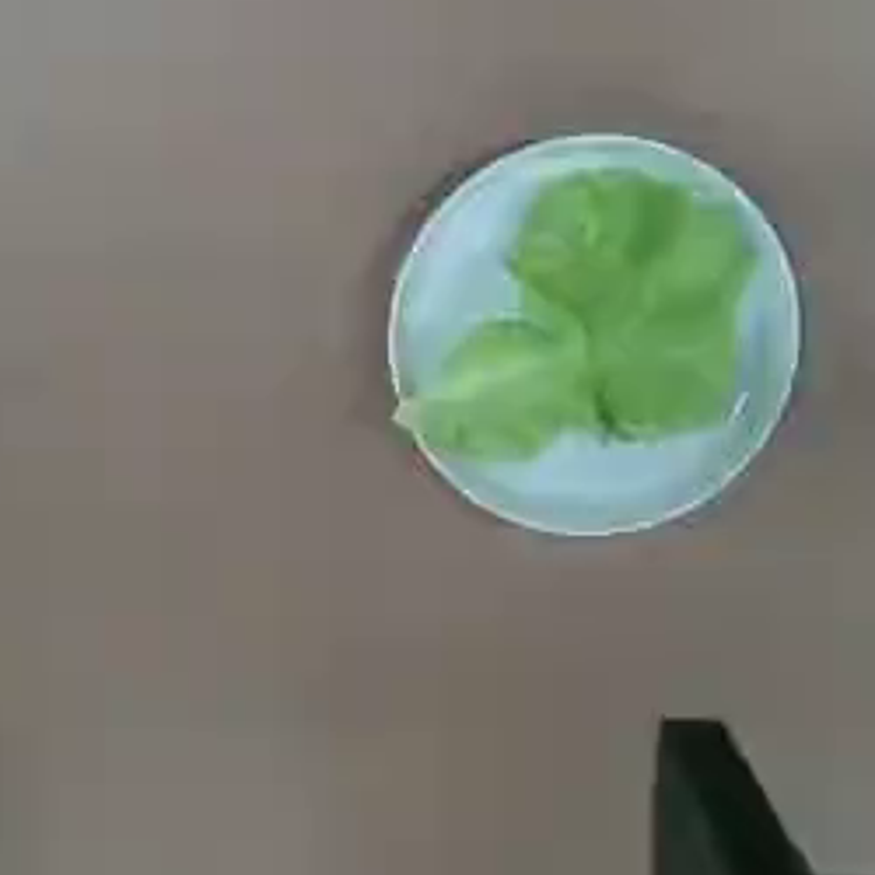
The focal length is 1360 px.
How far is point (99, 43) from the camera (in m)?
0.614
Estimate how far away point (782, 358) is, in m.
0.623
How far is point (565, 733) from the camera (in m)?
0.671
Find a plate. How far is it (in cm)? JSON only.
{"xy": [589, 488], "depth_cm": 64.0}
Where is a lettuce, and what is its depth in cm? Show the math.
Location: (628, 271)
Edge pixels: (536, 453), (696, 202)
Apparent span = sqrt((696 - 536)**2 + (453 - 202)**2) = 298 px
True span ~ 13.6 cm
Depth = focal length * true span / apparent span = 1360 * 13.6 / 298 = 62.1 cm
